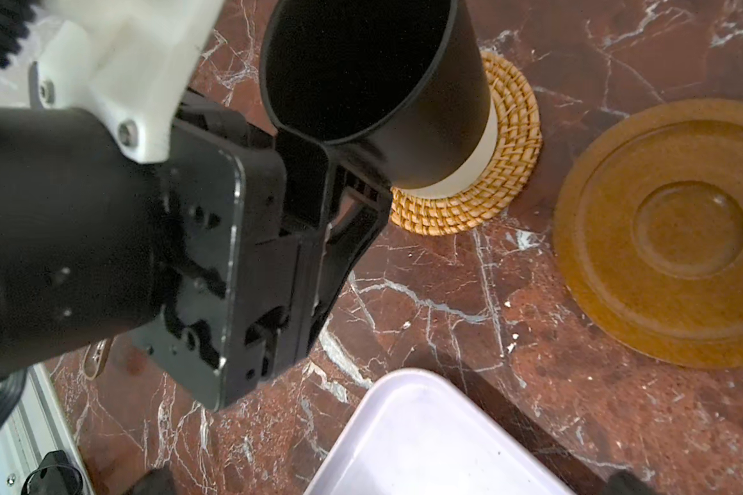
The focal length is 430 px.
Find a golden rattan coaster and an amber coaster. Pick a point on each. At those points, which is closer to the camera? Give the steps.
Golden rattan coaster: at (508, 168), depth ≈ 23.3 cm
Amber coaster: at (710, 232), depth ≈ 18.5 cm
Depths: 18.5 < 23.3
Closer to the camera: amber coaster
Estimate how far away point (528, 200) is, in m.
0.230
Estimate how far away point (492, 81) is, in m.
0.246
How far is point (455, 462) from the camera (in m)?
0.219
